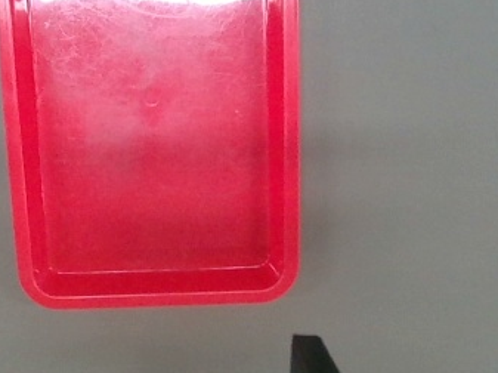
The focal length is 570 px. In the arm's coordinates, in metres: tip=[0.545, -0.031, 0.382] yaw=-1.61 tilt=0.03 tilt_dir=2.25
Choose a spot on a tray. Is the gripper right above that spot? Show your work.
Tray: pixel (151, 122)
Going straight down, the gripper lands at: (159, 147)
Offset right in the picture ≈ -0.007 m
Offset up in the picture ≈ 0.024 m
Picture right, in the arm's axes = (cos(yaw), sin(yaw)) = (cos(-1.61), sin(-1.61)) = (-0.039, -0.999)
Picture up, in the arm's axes = (-sin(yaw), cos(yaw)) = (0.999, -0.039)
Move = offset right * picture right + offset up * picture up = -0.007 * (-0.039, -0.999) + 0.024 * (0.999, -0.039) = (0.024, 0.006) m
Target = tip + move = (0.545, -0.031) + (0.024, 0.006) = (0.569, -0.025) m
Length of the move = sqrt(0.024^2 + 0.006^2) = 0.025 m
Lined up (within 0.02 m)? 0.025 >= 0.02, so no
